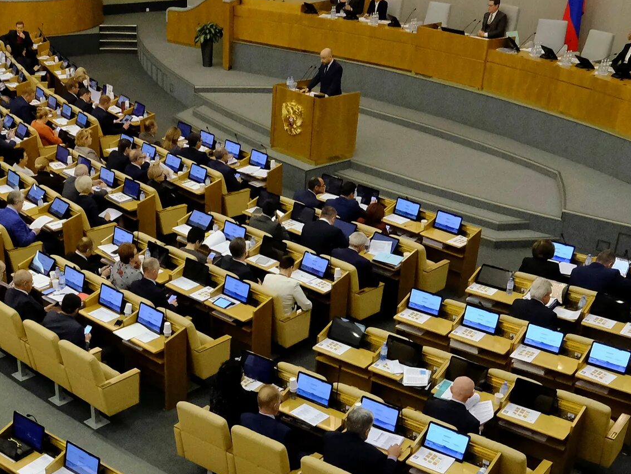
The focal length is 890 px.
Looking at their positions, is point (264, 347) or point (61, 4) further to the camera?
point (61, 4)

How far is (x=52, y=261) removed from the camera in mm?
9213

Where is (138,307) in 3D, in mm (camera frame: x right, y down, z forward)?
(-1665, 659, 8254)

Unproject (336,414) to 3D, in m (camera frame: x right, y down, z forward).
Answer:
(0.15, 1.41, 7.13)

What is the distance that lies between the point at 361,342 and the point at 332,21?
33.4 feet

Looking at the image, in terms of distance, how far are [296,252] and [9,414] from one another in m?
3.55

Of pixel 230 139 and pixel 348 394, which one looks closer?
pixel 348 394

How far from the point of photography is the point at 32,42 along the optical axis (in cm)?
1925

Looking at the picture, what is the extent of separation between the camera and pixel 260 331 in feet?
28.5

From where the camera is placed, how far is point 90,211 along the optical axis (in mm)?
10694

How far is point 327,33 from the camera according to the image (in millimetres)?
17473

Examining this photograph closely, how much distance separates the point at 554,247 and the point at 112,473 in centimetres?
584

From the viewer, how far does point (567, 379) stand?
320 inches

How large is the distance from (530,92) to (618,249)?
144 inches

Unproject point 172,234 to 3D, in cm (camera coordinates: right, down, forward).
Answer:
(-174, -3, 1074)

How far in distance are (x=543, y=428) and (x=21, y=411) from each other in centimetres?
443

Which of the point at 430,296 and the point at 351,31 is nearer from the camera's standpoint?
the point at 430,296

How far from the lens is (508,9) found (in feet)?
55.3

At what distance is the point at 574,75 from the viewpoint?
1425 cm

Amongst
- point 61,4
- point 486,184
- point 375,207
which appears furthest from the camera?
point 61,4

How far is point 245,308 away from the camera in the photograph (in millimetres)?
8697

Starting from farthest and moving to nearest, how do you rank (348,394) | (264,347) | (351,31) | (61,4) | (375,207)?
(61,4), (351,31), (375,207), (264,347), (348,394)

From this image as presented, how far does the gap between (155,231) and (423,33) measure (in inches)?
285
